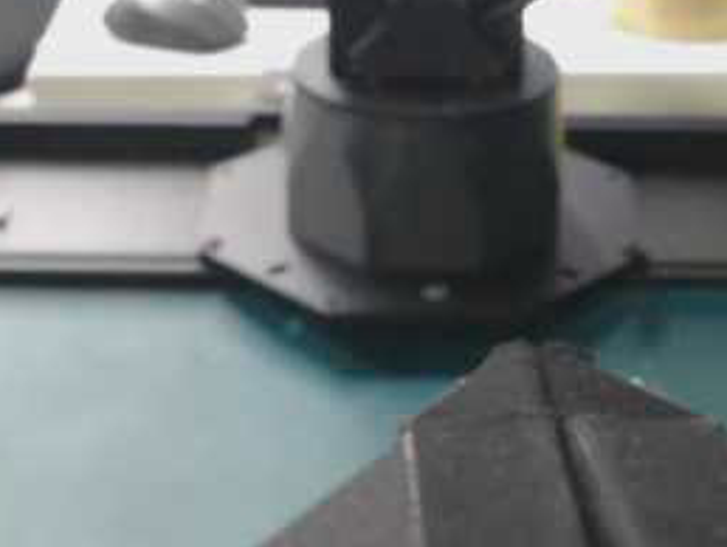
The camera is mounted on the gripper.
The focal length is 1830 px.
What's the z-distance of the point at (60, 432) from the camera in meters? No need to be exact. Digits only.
0.53
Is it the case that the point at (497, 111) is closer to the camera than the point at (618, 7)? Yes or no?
Yes.
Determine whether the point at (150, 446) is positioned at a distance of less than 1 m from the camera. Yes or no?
Yes.
